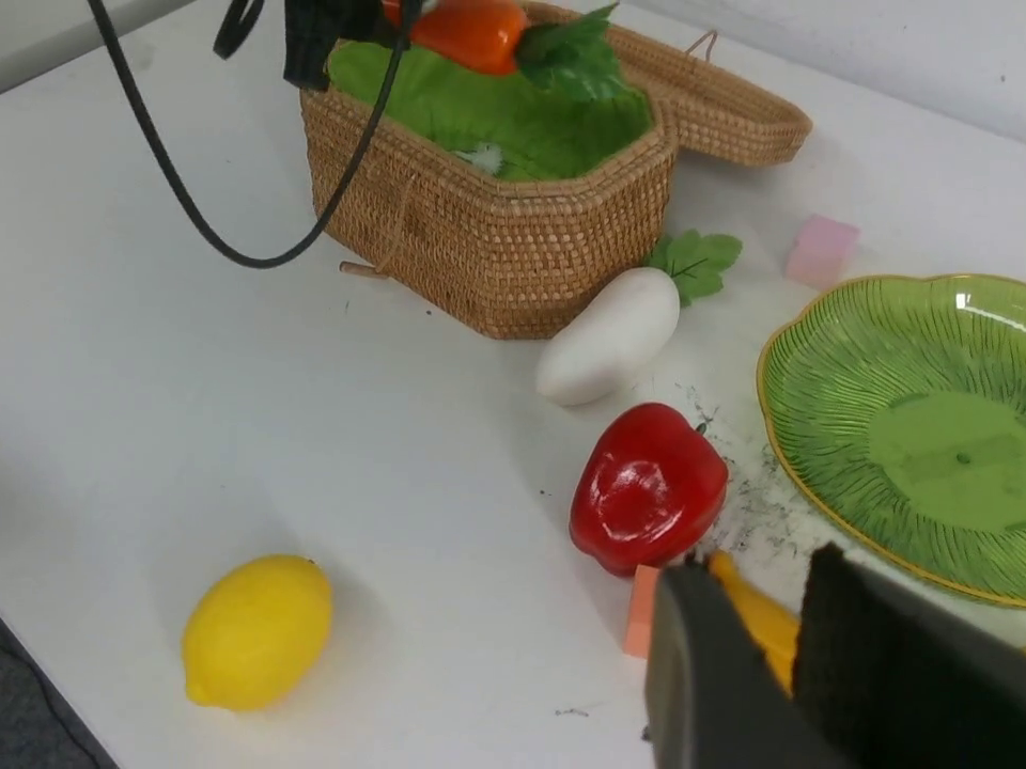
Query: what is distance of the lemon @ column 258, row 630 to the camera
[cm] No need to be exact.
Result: 48 cm
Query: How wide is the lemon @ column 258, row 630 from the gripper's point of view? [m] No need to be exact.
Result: 0.08 m
